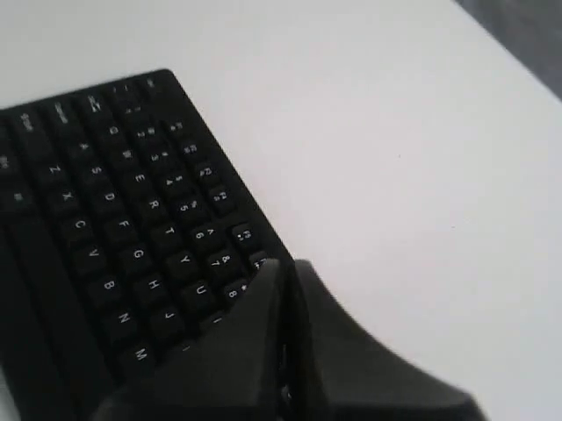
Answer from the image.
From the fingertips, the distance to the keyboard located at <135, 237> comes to 0.13 meters.
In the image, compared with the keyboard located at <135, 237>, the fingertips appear lower.
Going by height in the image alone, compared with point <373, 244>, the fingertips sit lower.
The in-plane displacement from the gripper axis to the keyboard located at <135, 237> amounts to 0.08 meters to the left and 0.03 meters down.
